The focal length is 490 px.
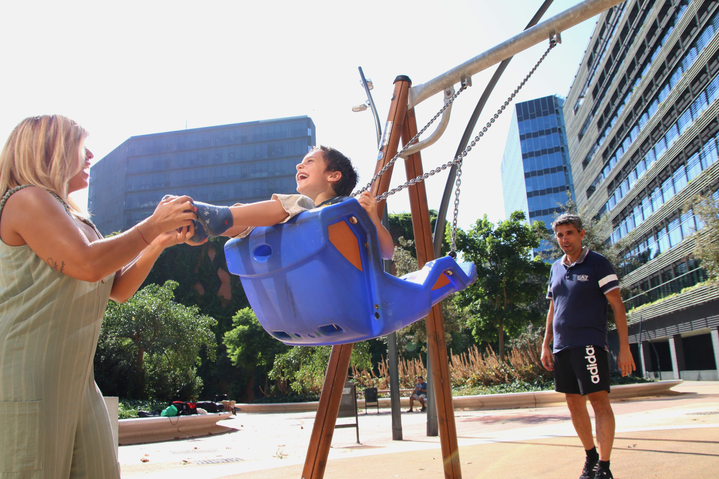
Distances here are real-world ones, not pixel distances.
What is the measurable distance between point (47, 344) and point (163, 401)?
22830mm

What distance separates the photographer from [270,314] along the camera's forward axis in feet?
6.63

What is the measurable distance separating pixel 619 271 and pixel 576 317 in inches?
1337

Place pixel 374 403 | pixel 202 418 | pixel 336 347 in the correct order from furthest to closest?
pixel 374 403
pixel 202 418
pixel 336 347

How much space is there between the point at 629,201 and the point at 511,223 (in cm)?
2757

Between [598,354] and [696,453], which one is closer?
[598,354]

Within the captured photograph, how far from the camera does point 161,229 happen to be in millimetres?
1514

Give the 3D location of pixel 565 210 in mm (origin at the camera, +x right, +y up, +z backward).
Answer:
(13348, 1845, -31844)

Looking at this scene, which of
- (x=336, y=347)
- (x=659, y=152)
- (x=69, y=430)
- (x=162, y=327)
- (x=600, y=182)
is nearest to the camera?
(x=69, y=430)

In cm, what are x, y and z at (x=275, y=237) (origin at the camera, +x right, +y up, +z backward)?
(-32, 1, -189)

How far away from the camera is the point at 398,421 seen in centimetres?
813

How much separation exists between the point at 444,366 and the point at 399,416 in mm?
5343

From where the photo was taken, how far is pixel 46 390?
1.39m

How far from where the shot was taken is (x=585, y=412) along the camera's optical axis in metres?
3.46

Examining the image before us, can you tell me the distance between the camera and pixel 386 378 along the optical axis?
73.8 feet

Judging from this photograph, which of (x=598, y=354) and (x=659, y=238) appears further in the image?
(x=659, y=238)

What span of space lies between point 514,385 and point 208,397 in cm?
2835

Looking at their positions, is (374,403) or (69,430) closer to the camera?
(69,430)

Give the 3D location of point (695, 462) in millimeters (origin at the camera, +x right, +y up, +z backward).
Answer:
(2493, -1657, -3652)

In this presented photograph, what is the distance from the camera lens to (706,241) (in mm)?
16078

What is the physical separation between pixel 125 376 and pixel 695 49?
3599 centimetres

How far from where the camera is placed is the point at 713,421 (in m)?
6.62

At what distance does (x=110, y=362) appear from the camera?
73.3 feet
